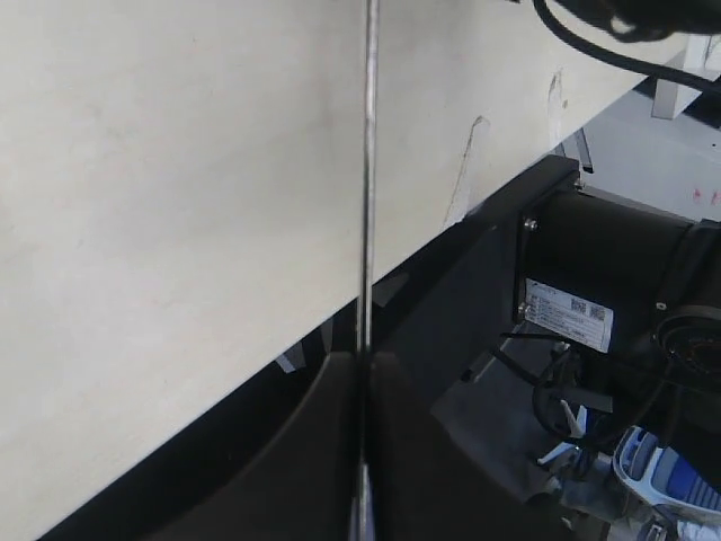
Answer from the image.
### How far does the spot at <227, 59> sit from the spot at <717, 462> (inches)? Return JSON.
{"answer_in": 69.7}

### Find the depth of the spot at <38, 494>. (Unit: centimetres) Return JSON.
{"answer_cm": 18.4}

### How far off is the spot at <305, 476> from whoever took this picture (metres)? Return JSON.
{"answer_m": 0.071}

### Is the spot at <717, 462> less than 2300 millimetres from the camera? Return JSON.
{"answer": true}

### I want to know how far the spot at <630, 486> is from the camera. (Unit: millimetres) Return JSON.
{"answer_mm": 2724}

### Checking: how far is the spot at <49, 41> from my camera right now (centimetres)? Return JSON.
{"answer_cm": 15.2}

